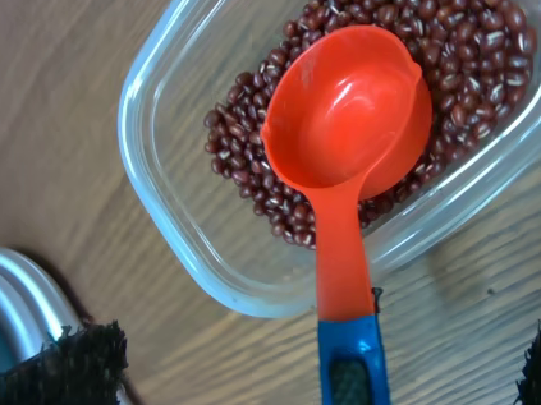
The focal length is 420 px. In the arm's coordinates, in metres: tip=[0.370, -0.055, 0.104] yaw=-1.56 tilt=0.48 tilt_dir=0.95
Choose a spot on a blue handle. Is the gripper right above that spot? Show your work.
Blue handle: at (352, 351)
Spot straight below the gripper: (367, 303)
Error right in the image ≈ -0.003 m
Error up in the image ≈ -0.013 m
Image right, in the arm's axes = (cos(yaw), sin(yaw)) = (cos(-1.56), sin(-1.56)) = (0.011, -1.000)
Image up, in the arm's axes = (-sin(yaw), cos(yaw)) = (1.000, 0.011)
Move = error right × image right + error up × image up = -0.003 × (0.011, -1.000) + (-0.013) × (1.000, 0.011) = (-0.013, 0.003) m
Target = tip + move = (0.370, -0.055) + (-0.013, 0.003) = (0.357, -0.052) m
Distance to move = √((-0.013)² + 0.003²) = 0.013 m
Lined up (within 0.02 m)? 0.013 < 0.02, so yes
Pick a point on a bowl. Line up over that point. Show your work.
Bowl: at (227, 270)
Spot straight below the gripper: (367, 303)
Error right in the image ≈ -0.063 m
Error up in the image ≈ -0.004 m
Image right, in the arm's axes = (cos(yaw), sin(yaw)) = (cos(-1.56), sin(-1.56)) = (0.011, -1.000)
Image up, in the arm's axes = (-sin(yaw), cos(yaw)) = (1.000, 0.011)
Move = error right × image right + error up × image up = -0.063 × (0.011, -1.000) + (-0.004) × (1.000, 0.011) = (-0.005, 0.063) m
Target = tip + move = (0.370, -0.055) + (-0.005, 0.063) = (0.365, 0.008) m
Distance to move = √((-0.005)² + 0.063²) = 0.063 m
Already lined up (within 0.02 m)? 0.063 ≥ 0.02, so no
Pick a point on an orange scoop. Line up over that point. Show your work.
Orange scoop: at (347, 128)
Spot straight below the gripper: (367, 303)
Error right in the image ≈ -0.025 m
Error up in the image ≈ 0.050 m
Image right, in the arm's axes = (cos(yaw), sin(yaw)) = (cos(-1.56), sin(-1.56)) = (0.011, -1.000)
Image up, in the arm's axes = (-sin(yaw), cos(yaw)) = (1.000, 0.011)
Move = error right × image right + error up × image up = -0.025 × (0.011, -1.000) + 0.050 × (1.000, 0.011) = (0.050, 0.026) m
Target = tip + move = (0.370, -0.055) + (0.050, 0.026) = (0.420, -0.029) m
Distance to move = √(0.050² + 0.026²) = 0.056 m
Already lined up (within 0.02 m)? 0.056 ≥ 0.02, so no
